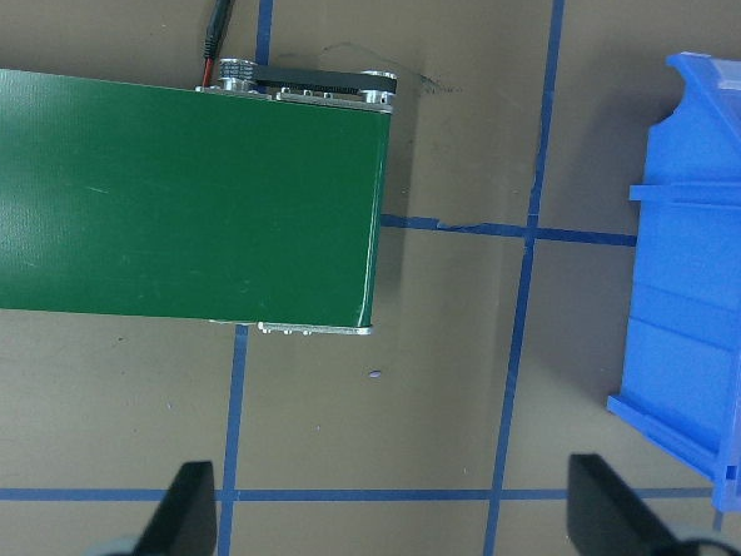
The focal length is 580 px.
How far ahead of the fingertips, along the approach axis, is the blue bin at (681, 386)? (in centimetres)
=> about 28.6 cm
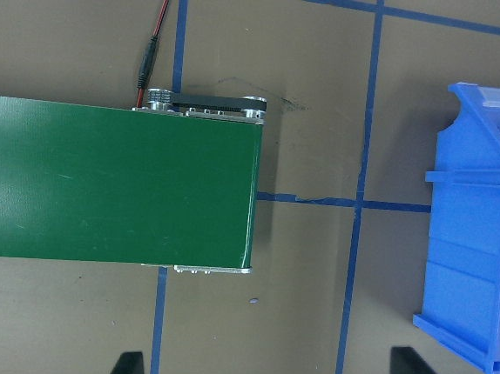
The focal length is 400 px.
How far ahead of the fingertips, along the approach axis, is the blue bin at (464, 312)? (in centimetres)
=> about 29.0 cm
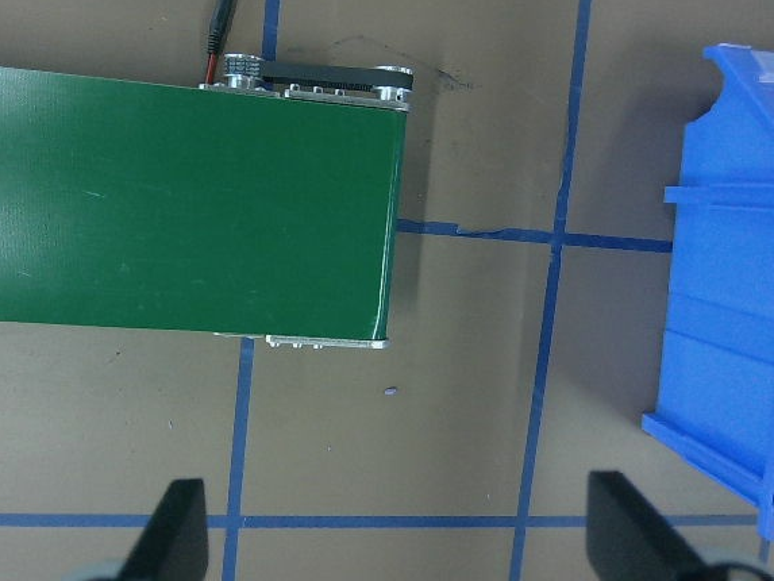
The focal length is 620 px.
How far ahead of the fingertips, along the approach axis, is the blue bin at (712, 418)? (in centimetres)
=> about 29.2 cm
